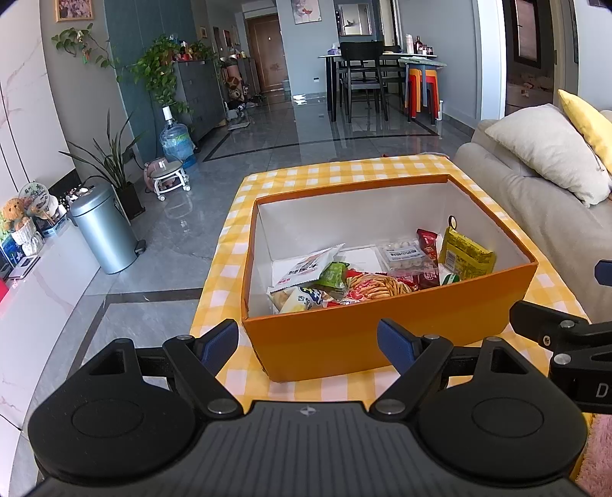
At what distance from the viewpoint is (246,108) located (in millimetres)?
4236

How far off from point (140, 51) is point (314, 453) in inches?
115.72

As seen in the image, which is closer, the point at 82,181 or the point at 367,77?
the point at 82,181

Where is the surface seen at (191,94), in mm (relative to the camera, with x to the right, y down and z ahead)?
(-1145, -1575, 2311)

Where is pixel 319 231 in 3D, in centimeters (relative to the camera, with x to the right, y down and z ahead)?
(1.7, -3.4, 41.9)

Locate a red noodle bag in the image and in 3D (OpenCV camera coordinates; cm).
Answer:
[375, 287], at (6.7, 3.2, 27.7)

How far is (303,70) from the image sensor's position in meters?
3.940

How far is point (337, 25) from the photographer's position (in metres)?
3.402

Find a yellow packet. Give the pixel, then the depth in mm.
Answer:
(465, 256), 336 mm

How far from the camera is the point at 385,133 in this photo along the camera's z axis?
2.303m

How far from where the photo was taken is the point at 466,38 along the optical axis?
1582 mm

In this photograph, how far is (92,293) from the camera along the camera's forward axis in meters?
1.082

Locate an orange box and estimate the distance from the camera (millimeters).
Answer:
(344, 337), 240 millimeters

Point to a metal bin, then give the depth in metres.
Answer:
(103,229), 1.053 metres

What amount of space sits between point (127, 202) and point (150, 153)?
0.843m

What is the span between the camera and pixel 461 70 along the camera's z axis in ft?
6.172

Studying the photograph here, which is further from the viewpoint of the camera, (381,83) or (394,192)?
(381,83)

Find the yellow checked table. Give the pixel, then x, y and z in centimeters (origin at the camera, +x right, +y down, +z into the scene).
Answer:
(306,180), at (-0.3, -18.1, 67.6)

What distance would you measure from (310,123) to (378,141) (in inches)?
38.48

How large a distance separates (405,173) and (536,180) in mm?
404

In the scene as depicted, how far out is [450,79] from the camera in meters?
2.131

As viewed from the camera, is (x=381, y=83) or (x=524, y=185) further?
(x=381, y=83)

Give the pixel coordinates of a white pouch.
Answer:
(306, 264)
